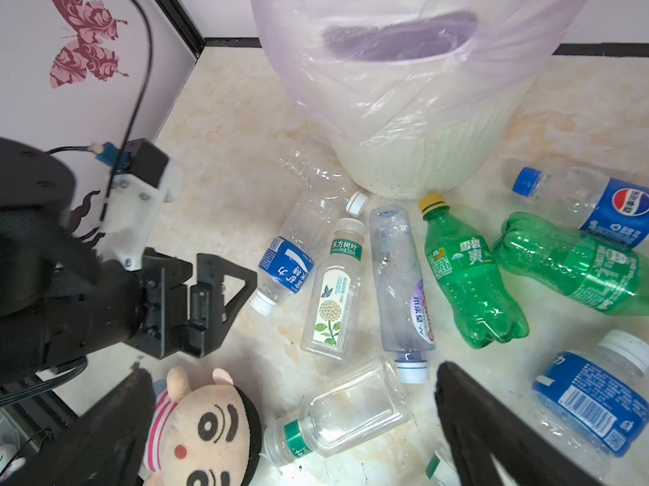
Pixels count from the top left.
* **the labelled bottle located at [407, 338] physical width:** 5.0 centimeters
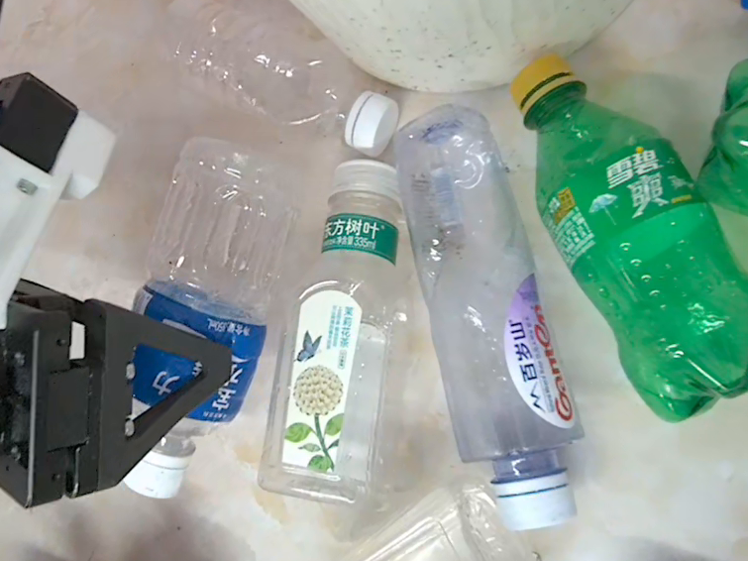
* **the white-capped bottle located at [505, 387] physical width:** 5.1 centimeters
